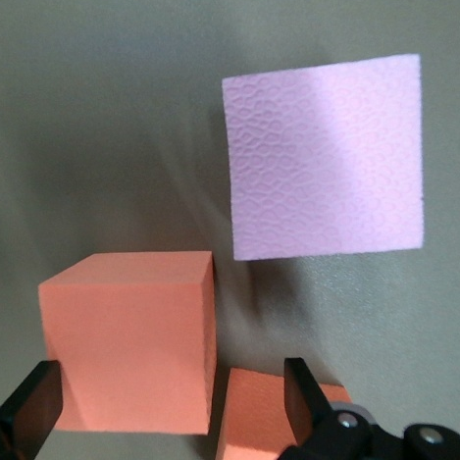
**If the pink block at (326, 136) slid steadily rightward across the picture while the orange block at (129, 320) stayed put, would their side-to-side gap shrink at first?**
no

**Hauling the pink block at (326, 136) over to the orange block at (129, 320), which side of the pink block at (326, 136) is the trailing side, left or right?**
right

